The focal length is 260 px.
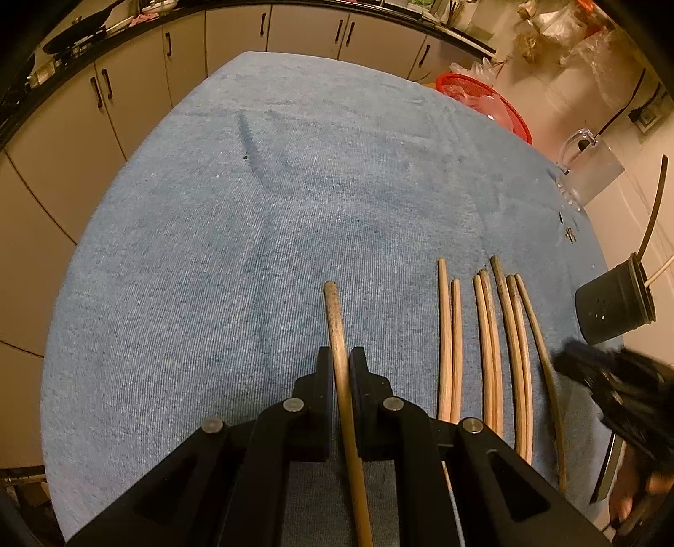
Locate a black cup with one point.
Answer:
(615,307)

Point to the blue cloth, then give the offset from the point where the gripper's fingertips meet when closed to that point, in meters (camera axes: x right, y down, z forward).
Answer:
[211,253], offset (-0.071, -0.055, 0.004)

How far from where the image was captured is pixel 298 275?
141 millimetres

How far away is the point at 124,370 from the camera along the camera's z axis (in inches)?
3.82

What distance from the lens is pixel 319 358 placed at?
110 mm

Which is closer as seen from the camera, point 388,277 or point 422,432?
point 422,432

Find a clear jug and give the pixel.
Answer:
[590, 168]

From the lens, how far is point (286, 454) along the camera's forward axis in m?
0.061

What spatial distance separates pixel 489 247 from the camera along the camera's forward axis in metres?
0.188

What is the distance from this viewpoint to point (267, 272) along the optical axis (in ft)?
0.452

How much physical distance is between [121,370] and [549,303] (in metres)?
0.335

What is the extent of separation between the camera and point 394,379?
5.15 inches

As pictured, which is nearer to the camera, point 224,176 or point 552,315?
point 224,176

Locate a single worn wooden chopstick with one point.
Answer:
[335,312]

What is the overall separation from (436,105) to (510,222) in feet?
0.698

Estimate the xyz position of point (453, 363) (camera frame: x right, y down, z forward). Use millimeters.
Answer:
(71, 45, 140)

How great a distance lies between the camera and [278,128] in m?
0.188

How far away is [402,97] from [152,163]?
1.009 feet

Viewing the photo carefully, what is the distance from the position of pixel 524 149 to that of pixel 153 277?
552mm

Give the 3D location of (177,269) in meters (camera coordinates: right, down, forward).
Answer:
(-0.089, -0.011, 0.125)

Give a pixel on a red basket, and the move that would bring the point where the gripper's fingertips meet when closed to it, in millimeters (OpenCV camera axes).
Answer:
(485, 97), offset (366, -506, 293)

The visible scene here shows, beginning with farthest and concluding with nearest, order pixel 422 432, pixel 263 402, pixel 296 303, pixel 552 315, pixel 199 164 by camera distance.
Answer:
pixel 552 315
pixel 199 164
pixel 296 303
pixel 263 402
pixel 422 432
